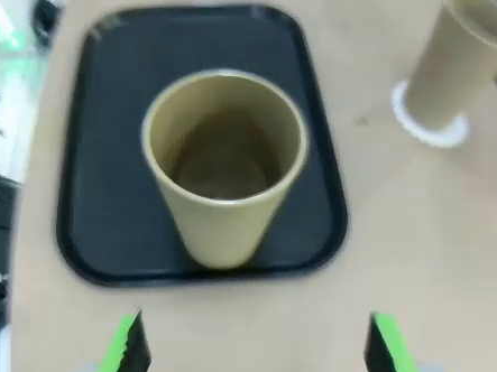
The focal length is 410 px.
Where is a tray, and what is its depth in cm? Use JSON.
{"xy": [117, 236], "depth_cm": 35.0}
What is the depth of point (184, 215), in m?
0.230
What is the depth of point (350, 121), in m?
0.424
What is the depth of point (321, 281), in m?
0.352
